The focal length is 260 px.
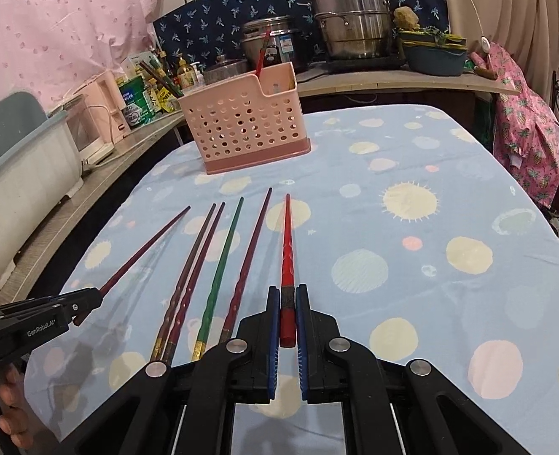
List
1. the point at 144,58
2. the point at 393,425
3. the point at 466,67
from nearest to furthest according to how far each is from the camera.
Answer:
the point at 393,425
the point at 466,67
the point at 144,58

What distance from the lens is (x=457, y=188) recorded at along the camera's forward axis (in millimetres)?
254

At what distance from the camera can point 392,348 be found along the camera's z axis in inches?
6.12

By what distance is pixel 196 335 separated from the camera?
0.206 meters

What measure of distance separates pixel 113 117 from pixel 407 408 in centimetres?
94.2

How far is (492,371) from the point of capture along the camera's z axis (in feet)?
0.368

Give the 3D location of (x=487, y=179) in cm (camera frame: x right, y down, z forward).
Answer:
(26.1, -6.2, 24.9)

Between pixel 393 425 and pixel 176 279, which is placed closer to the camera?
pixel 393 425

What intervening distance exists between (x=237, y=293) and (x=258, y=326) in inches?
5.83

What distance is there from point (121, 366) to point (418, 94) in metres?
0.931

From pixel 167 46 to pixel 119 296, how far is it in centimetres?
138.2

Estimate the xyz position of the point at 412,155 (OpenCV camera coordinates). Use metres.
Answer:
(0.187, -0.103, 0.326)

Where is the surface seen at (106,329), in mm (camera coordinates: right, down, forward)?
(-197, 114, 232)

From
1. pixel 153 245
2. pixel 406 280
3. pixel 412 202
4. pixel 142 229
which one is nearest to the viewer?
pixel 406 280

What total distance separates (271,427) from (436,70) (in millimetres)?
918

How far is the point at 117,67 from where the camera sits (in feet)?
2.850

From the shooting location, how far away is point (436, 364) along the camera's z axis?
134 mm

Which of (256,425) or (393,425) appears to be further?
(256,425)

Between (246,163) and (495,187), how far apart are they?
0.371 metres

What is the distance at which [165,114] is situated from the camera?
3.170ft

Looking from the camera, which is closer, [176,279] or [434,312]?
[434,312]

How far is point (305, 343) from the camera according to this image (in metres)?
0.075

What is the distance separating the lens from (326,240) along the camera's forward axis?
25.1 centimetres
